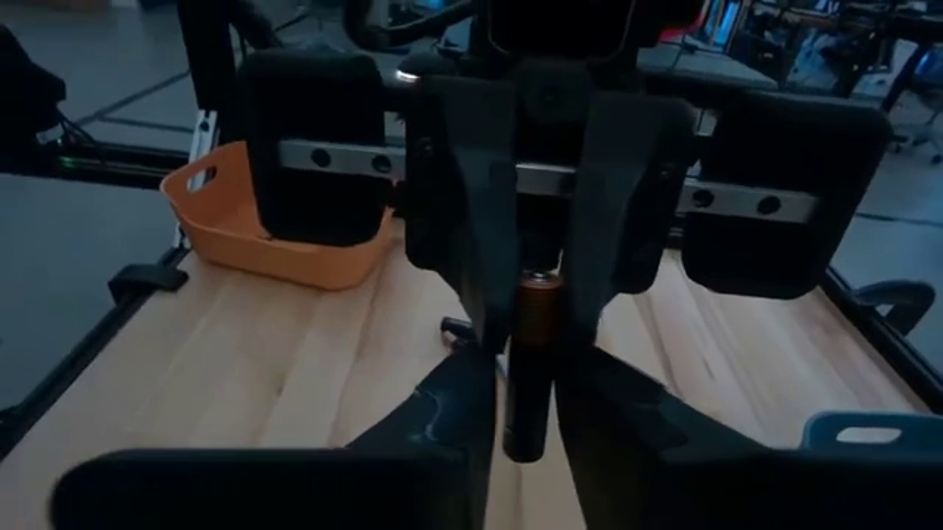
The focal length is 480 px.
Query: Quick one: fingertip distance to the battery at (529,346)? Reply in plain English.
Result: The separation between the fingertips and the battery at (529,346) measures 0.012 meters.
